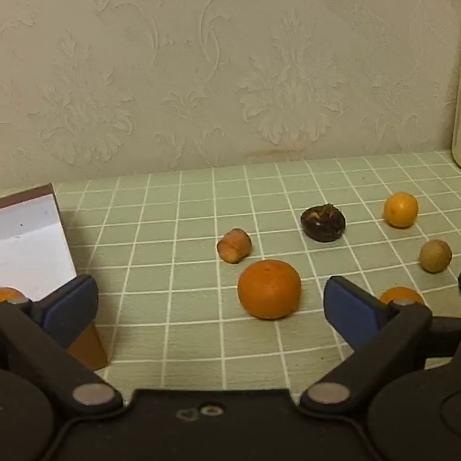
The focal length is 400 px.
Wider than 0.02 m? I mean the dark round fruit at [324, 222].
Yes.
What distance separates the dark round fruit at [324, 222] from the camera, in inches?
13.1
